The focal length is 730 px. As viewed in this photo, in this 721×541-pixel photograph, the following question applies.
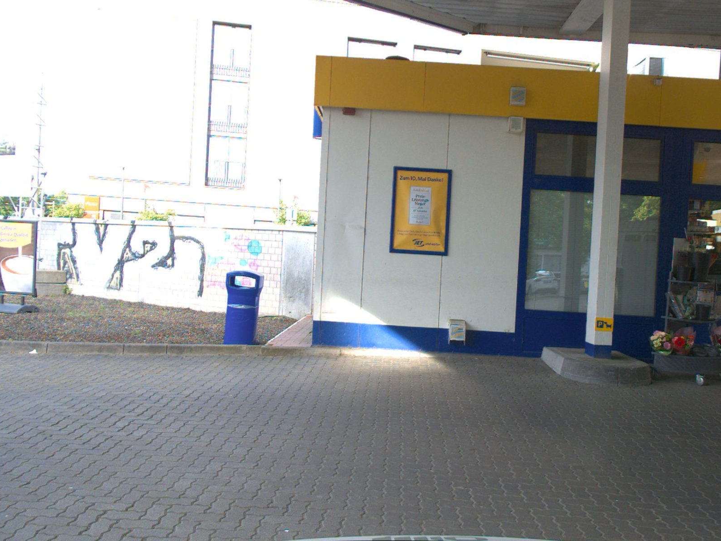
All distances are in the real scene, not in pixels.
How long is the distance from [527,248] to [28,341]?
668 cm

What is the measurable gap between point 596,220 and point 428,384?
2.84 m

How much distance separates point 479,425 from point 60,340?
6.23 metres

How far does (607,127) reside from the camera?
27.4 feet

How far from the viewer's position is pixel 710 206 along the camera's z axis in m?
9.25

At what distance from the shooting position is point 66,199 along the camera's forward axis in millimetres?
37012

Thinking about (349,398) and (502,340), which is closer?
(349,398)

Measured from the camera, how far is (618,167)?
26.9ft

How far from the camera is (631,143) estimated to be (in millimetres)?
9161

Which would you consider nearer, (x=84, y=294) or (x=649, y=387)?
(x=649, y=387)

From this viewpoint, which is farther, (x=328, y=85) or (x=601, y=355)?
(x=328, y=85)

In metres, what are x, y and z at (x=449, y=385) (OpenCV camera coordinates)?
(0.92, 1.13, 7.51)

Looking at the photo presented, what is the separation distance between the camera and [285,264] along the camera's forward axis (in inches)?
558

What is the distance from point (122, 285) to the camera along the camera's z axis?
17288 mm

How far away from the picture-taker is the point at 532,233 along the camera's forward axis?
926 cm

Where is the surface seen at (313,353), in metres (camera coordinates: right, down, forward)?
(-0.59, 0.99, 9.18)

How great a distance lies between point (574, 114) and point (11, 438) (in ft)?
23.1

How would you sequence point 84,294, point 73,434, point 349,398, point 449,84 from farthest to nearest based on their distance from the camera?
point 84,294
point 449,84
point 349,398
point 73,434

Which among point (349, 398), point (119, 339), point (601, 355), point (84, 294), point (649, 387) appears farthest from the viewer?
point (84, 294)

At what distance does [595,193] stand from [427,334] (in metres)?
2.75

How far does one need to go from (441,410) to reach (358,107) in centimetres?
414

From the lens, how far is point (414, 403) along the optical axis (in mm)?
6841

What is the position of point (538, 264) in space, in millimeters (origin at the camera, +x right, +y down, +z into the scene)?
(2283, -69, 9252)
